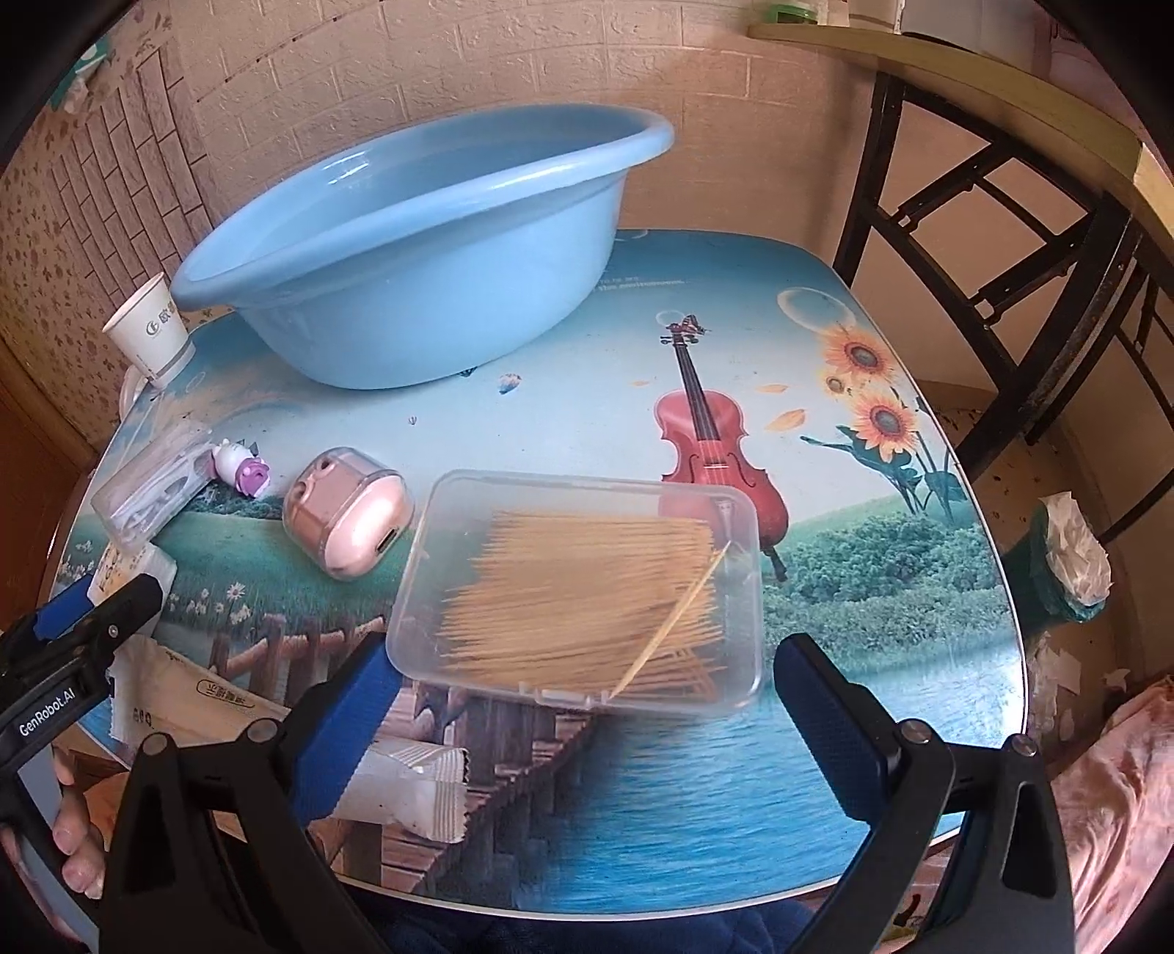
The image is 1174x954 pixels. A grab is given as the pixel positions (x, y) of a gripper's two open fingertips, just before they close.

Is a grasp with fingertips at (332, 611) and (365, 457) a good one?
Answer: Yes

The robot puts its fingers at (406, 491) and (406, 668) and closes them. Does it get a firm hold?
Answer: No

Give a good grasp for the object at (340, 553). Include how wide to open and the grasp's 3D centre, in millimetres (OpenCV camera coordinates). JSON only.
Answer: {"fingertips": [[346, 644], [409, 436]], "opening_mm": 85, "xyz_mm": [-74, 9, 147]}

